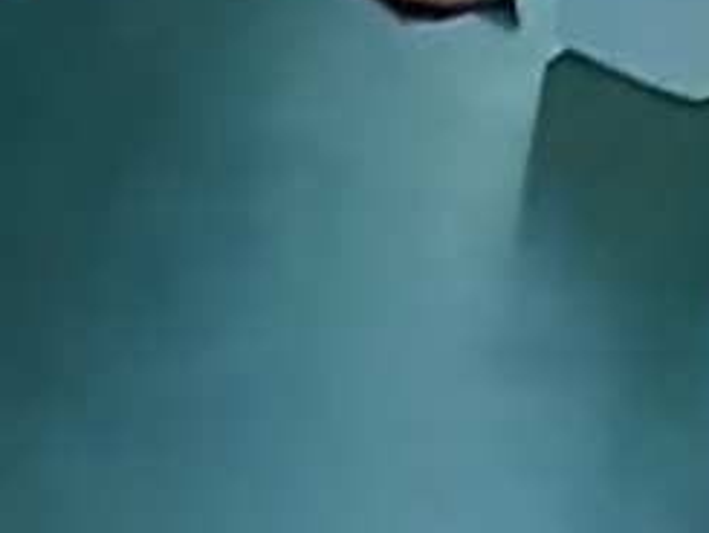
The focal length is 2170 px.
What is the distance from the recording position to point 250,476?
42.7cm

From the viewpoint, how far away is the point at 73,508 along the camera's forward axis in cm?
39.8

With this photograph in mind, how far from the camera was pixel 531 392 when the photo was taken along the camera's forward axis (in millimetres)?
472

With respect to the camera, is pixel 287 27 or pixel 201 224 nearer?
pixel 201 224

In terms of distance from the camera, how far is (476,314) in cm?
49.4

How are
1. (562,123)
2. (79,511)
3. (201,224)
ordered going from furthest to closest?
(562,123) → (201,224) → (79,511)

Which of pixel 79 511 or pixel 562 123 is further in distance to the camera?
pixel 562 123

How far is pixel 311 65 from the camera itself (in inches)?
22.85

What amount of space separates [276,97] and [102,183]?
0.08 meters

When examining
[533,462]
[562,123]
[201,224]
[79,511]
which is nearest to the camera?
[79,511]

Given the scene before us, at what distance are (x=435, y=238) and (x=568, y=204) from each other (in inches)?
1.67

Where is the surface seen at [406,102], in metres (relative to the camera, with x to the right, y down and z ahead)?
(0.014, -0.043, 0.574)

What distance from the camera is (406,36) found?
0.61 metres

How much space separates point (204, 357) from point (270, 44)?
0.16m

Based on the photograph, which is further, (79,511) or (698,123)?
(698,123)

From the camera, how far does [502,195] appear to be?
537 mm

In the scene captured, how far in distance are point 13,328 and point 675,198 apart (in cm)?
18.8

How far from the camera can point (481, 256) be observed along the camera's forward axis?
1.680 ft

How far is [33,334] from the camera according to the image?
0.43 meters

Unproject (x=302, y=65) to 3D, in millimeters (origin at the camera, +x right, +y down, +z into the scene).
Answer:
(-14, -54, 582)

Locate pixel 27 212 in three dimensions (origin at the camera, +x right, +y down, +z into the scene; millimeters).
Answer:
(-70, -12, 466)

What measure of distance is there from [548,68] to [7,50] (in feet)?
0.49

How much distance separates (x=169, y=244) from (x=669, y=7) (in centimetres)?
17.7
